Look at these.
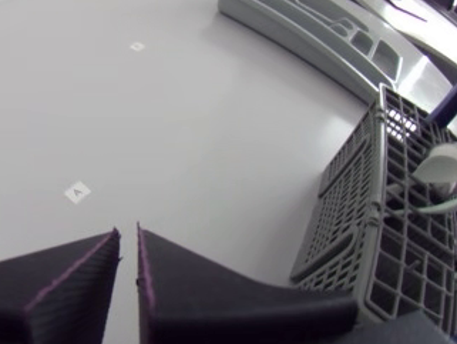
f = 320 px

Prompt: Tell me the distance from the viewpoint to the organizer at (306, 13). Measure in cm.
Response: Approximately 51 cm

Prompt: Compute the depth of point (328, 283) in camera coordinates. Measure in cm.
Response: Approximately 19 cm

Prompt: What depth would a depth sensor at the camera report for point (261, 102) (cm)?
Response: Approximately 39 cm

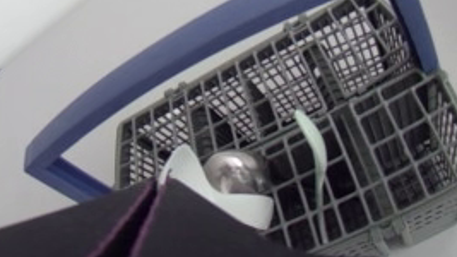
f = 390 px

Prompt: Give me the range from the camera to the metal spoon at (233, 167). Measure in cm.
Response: Approximately 20 cm

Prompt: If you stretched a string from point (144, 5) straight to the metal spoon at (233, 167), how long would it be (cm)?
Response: Approximately 46 cm

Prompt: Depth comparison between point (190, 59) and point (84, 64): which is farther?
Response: Point (84, 64)

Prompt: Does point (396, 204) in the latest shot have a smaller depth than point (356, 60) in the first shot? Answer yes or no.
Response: Yes

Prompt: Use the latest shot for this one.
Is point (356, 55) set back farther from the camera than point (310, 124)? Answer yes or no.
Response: Yes

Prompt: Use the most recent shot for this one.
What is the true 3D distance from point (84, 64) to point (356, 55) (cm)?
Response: Approximately 49 cm

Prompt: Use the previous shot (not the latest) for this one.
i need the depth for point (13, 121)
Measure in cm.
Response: Approximately 26 cm

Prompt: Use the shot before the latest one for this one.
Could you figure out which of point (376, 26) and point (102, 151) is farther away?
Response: Point (376, 26)

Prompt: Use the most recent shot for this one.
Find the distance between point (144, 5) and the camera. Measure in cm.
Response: Approximately 59 cm

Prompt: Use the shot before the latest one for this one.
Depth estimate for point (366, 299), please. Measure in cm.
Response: Approximately 14 cm

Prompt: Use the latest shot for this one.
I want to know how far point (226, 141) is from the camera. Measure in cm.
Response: Approximately 25 cm

